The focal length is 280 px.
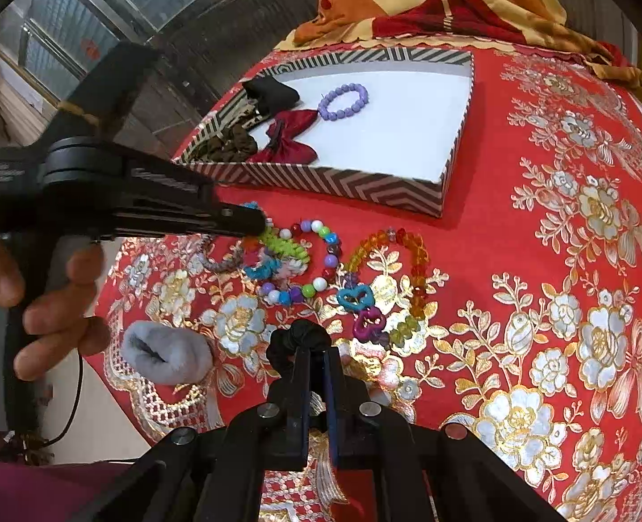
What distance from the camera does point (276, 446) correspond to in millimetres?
63

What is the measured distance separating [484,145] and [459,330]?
165 millimetres

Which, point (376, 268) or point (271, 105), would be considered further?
point (271, 105)

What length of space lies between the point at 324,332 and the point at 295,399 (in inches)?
1.99

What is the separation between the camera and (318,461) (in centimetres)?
13.7

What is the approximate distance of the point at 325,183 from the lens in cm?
21.1

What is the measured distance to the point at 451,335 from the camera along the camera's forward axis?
0.480 ft

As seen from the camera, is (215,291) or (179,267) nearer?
(215,291)

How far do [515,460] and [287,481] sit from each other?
0.143 meters

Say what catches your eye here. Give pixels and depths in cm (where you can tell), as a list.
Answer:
- red cloth (509, 245): 15.5 cm
- black hair tie (300, 335)

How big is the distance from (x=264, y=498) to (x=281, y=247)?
0.624 feet

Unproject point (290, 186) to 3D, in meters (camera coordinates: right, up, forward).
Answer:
(-0.028, 0.068, 0.244)

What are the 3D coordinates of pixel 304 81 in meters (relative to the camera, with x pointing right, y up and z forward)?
(-0.022, 0.278, 0.360)

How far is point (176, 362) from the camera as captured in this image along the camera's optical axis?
0.167 metres

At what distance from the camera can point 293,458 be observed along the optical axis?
0.061 metres

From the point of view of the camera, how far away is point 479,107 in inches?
8.63

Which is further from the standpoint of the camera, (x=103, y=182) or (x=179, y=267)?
(x=179, y=267)

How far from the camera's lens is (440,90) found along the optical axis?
24.4cm
